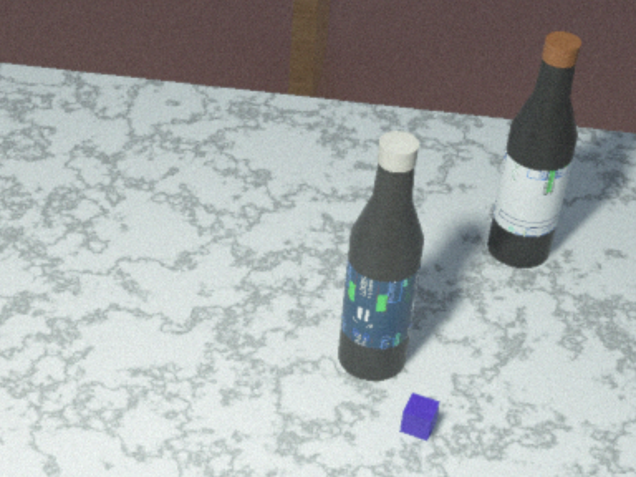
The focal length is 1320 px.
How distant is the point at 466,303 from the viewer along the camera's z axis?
4.004 ft

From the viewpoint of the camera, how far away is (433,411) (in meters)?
1.082

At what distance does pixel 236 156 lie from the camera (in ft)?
4.500

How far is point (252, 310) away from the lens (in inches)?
47.06

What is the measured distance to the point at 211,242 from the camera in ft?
4.147
